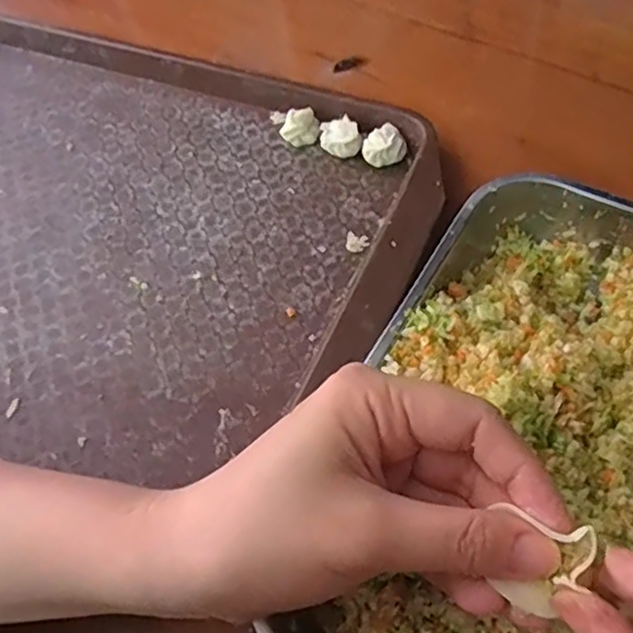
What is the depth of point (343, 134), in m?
0.39
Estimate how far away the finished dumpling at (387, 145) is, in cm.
39.7
